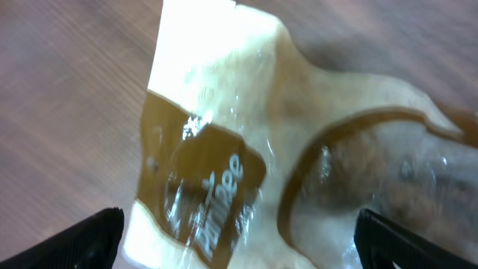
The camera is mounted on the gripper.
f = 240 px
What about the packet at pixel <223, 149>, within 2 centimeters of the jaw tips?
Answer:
No
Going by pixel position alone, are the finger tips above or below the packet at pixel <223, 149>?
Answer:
Below
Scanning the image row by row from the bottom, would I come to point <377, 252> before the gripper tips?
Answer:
Yes
